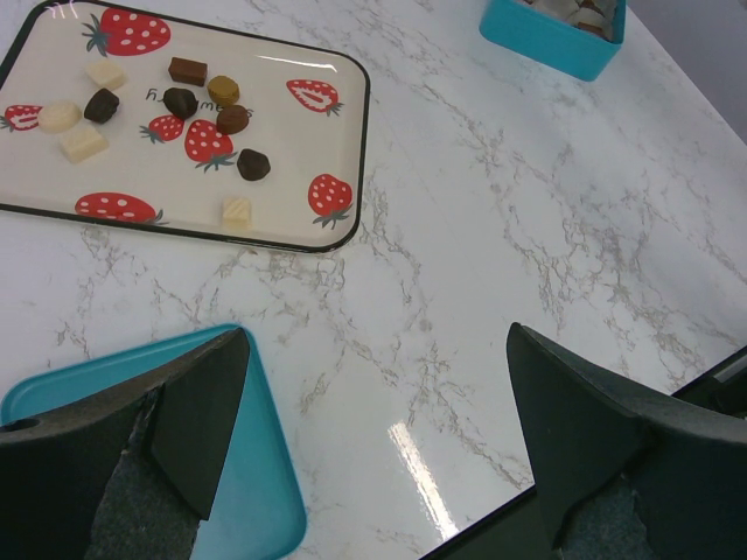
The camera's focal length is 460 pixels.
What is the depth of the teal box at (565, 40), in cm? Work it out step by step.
Actual size ≈ 18.1 cm
Edge pixels: (489, 40), (622, 40)
Size in pixels = 622 − 489 = 133 px
Distance = focal length × actual size ÷ size in pixels = 460 × 18.1 ÷ 133 = 62.6 cm
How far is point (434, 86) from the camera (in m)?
0.57
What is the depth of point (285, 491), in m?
0.35
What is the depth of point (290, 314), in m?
0.41
